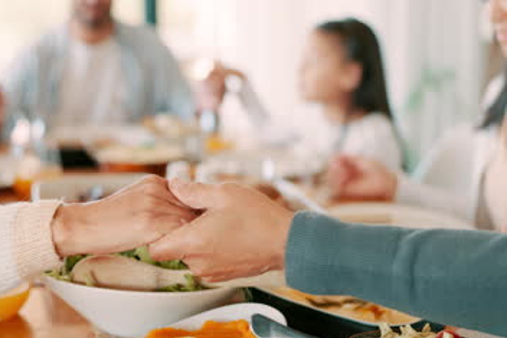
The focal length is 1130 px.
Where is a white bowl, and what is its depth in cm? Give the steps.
Pixel: (136, 305)
Opposite edges: (46, 285), (232, 298)
Span in the image = √((232 - 46)² + (298 - 285)²) = 186 px
Physical span ≈ 21.3 cm
Distance = focal length · physical span / span in the image = 1130 · 21.3 / 186 = 129.4 cm
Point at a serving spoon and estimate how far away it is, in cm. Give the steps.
Pixel: (153, 275)
Opposite edges: (72, 271), (284, 282)
Span in the image = √((284 - 72)² + (282 - 271)²) = 212 px
Physical span ≈ 24.4 cm
Distance = focal length · physical span / span in the image = 1130 · 24.4 / 212 = 130.1 cm
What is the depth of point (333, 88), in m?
2.552
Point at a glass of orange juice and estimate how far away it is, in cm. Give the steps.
Pixel: (35, 160)
Opposite edges: (29, 199), (41, 120)
Span in the image = √((41 - 29)² + (199 - 120)²) = 80 px
Physical span ≈ 15.5 cm
Distance = focal length · physical span / span in the image = 1130 · 15.5 / 80 = 218.9 cm
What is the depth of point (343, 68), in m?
2.534
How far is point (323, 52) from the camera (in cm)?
255.2
